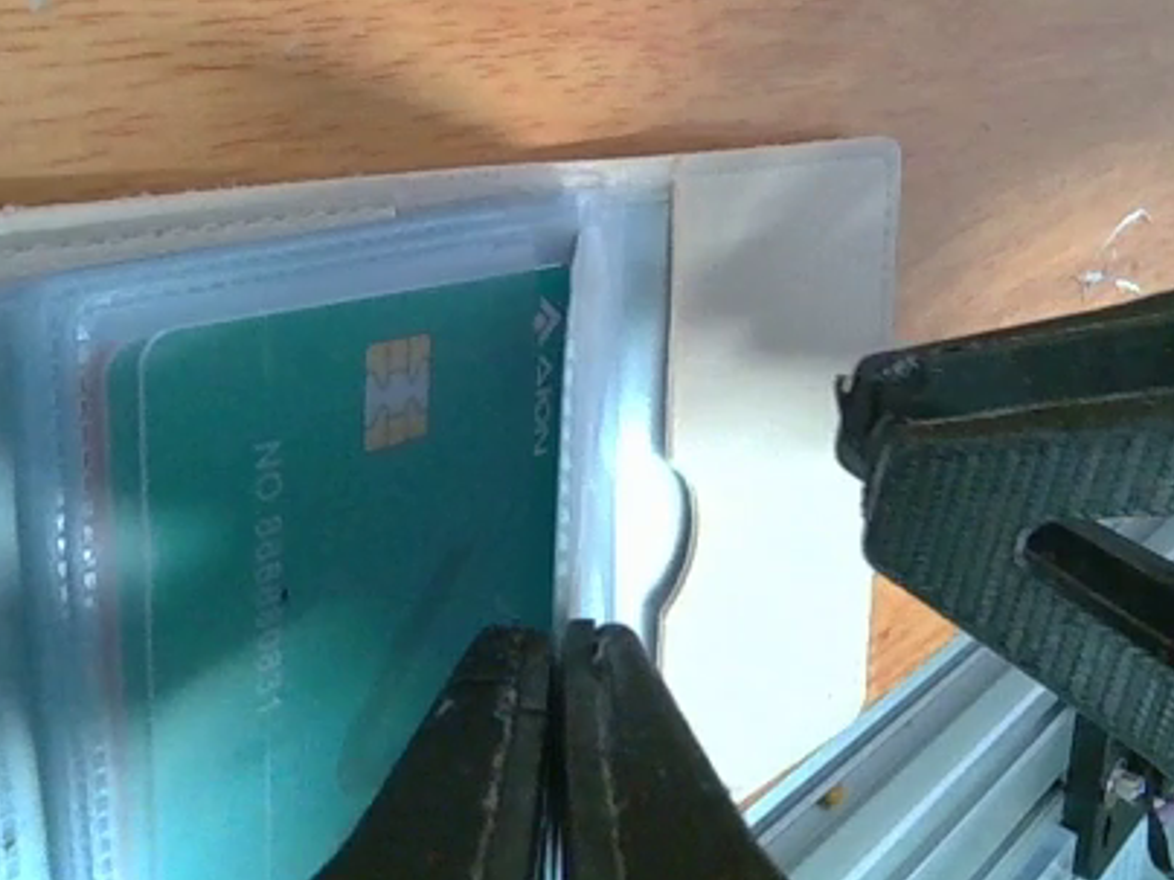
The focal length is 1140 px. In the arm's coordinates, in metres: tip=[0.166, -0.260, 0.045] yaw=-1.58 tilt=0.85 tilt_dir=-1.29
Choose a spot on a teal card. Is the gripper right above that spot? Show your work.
Teal card: pixel (335, 474)
Going straight down, the gripper lands at: (375, 588)
Offset right in the image ≈ -0.004 m
Offset up in the image ≈ 0.014 m
Image right, in the arm's axes = (cos(yaw), sin(yaw)) = (cos(-1.58), sin(-1.58)) = (-0.009, -1.000)
Image up, in the arm's axes = (-sin(yaw), cos(yaw)) = (1.000, -0.009)
Move = offset right * image right + offset up * image up = -0.004 * (-0.009, -1.000) + 0.014 * (1.000, -0.009) = (0.014, 0.004) m
Goal = tip + move = (0.166, -0.260) + (0.014, 0.004) = (0.180, -0.256) m
Distance to move = sqrt(0.014^2 + 0.004^2) = 0.015 m
Lined up (within 0.02 m)? 0.015 < 0.02, so yes
